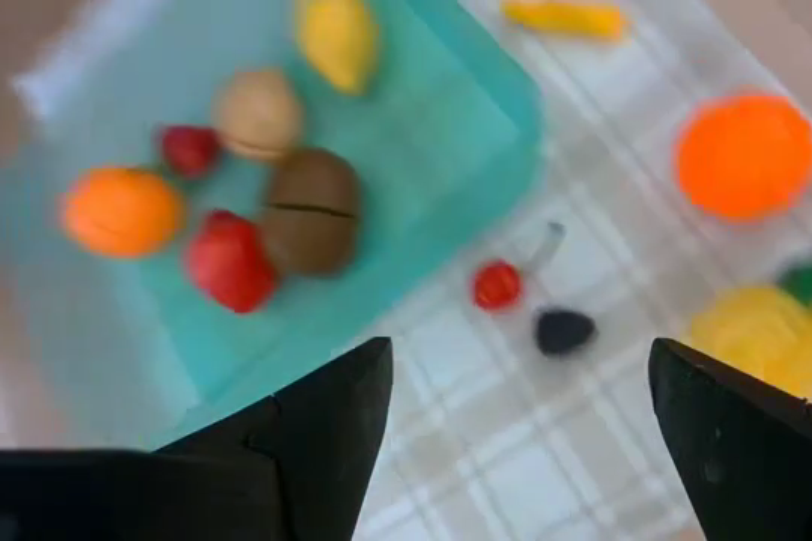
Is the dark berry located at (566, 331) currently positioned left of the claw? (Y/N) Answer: N.
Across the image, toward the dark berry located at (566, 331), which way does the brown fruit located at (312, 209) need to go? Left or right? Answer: Right.
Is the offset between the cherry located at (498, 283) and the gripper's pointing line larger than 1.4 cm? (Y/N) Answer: Y.
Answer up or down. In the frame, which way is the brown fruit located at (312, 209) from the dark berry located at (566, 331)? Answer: Up.
